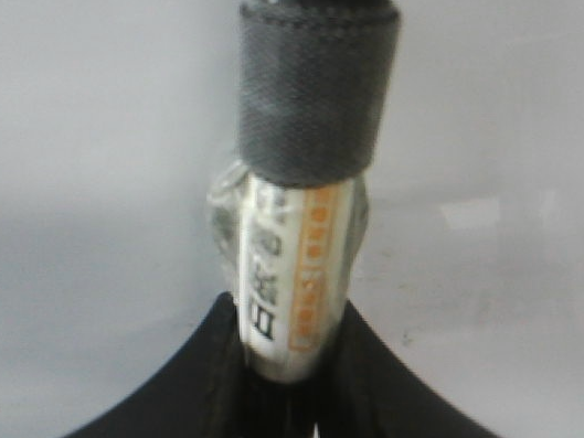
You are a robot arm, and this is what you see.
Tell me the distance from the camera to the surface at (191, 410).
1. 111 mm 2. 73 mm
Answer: 2.
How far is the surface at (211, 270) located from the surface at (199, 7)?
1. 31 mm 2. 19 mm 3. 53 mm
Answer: 3.
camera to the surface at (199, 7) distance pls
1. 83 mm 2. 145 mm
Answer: 1.
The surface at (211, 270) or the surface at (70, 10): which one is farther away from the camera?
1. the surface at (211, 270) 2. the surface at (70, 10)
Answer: 1.
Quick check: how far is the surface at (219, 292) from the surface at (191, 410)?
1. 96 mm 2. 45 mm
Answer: 2.
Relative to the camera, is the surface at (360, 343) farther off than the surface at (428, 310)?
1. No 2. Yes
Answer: 1.
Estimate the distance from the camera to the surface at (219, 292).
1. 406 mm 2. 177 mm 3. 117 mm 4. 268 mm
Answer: 3.
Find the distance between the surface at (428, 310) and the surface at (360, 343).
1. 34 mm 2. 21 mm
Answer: 1.
